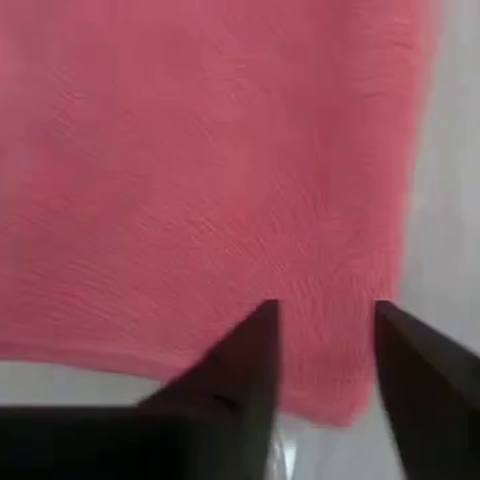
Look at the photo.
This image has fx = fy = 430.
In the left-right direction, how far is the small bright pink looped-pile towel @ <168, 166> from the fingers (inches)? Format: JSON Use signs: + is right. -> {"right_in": -2.1}
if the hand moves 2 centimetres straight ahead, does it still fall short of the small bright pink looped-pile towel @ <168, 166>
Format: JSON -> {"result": true}
